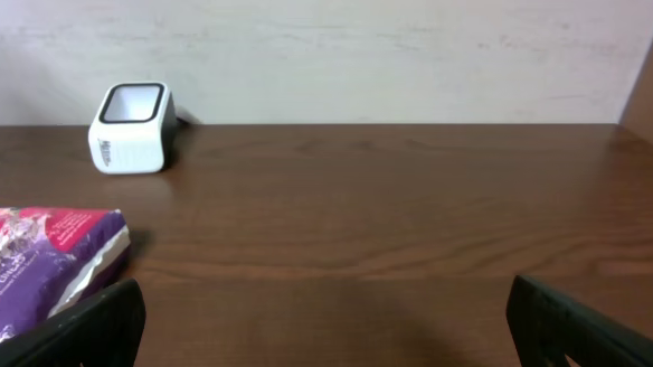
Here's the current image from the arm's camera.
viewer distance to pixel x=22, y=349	6 centimetres
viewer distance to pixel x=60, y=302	24 centimetres
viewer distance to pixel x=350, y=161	50 centimetres
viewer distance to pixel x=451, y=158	52 centimetres
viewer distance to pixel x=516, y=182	46 centimetres
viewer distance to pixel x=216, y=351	26 centimetres
